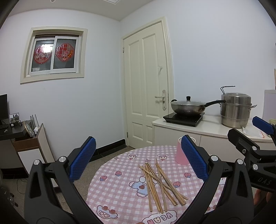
the spot at column 62, row 136 depth from viewpoint:
119.3 cm
more distant: the spot at column 111, row 161 or the round table at column 110, row 190:
the spot at column 111, row 161
3D distance between the spot at column 172, row 75 and the round table at column 110, row 190:
120.5 cm
sensor-to-spot at column 172, row 75 distance:
116.8 cm
depth to the spot at column 104, row 72:
163.1 cm
